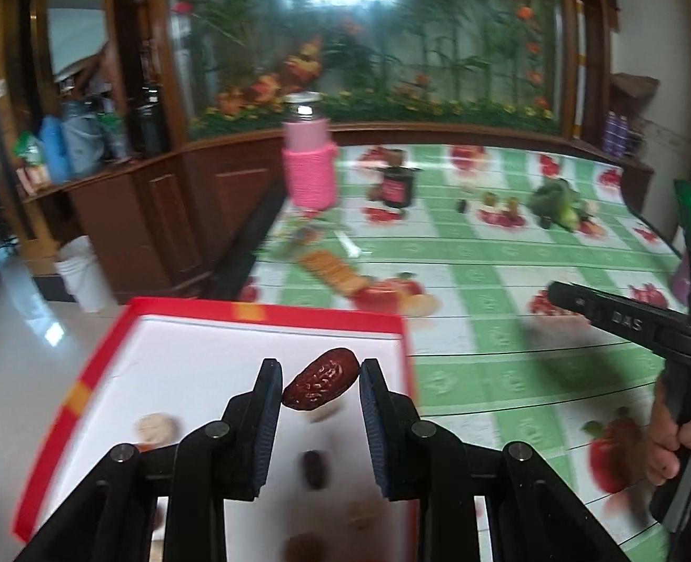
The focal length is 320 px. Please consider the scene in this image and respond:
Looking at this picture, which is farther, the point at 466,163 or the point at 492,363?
the point at 466,163

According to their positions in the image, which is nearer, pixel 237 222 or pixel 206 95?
pixel 206 95

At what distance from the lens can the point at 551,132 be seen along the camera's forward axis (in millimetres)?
1190

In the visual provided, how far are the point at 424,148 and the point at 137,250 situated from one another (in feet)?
4.345

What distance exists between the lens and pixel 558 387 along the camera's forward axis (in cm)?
23.0

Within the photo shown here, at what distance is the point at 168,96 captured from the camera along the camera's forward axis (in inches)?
40.75

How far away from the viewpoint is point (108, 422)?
19.0cm

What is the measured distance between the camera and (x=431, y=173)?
0.604 meters

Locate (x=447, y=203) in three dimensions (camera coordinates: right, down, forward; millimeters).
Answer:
(175, -132, 525)

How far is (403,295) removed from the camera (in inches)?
13.27

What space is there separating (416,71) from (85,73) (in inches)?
67.53

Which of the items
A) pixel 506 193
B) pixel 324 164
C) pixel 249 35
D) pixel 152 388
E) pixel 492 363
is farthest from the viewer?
pixel 249 35

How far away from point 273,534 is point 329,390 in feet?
0.401

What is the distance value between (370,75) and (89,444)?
1.398 m

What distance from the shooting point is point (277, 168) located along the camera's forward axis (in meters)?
1.271

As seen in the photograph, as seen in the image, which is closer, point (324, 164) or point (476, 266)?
point (476, 266)

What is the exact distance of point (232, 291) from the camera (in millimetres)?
345

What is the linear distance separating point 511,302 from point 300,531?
295 millimetres

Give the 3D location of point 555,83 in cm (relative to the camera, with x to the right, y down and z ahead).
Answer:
(102.1, -92.9, 108.9)

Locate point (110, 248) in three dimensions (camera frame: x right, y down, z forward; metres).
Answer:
(-1.133, -0.162, 1.268)

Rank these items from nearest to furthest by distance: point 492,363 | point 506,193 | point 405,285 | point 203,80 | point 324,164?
point 492,363 < point 405,285 < point 324,164 < point 506,193 < point 203,80

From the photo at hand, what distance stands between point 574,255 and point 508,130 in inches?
42.74

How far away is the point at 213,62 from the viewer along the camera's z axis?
1047 mm
